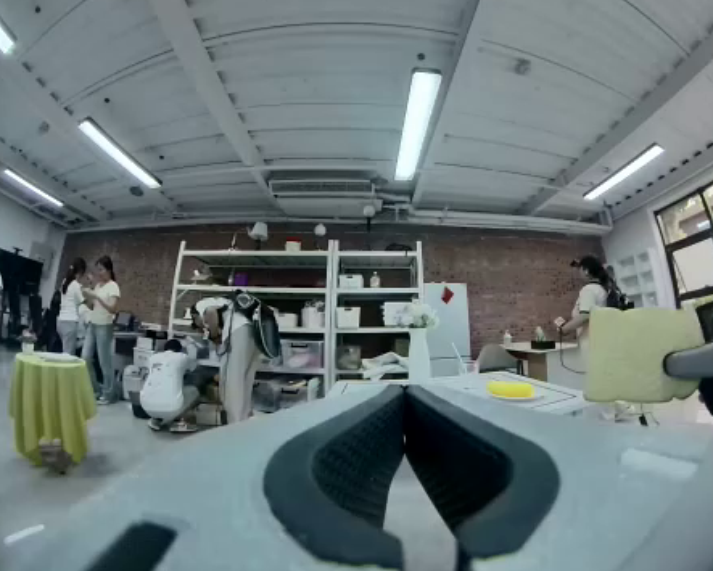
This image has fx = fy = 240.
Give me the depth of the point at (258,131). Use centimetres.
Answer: roughly 222.9cm
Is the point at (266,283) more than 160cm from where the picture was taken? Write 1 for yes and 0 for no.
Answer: 1
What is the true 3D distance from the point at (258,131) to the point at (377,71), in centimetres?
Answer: roughly 138.2cm
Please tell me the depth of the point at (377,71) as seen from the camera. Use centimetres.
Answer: roughly 151.1cm
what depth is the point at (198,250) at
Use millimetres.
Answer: roughly 3644mm
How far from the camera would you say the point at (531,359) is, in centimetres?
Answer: roughly 202.6cm
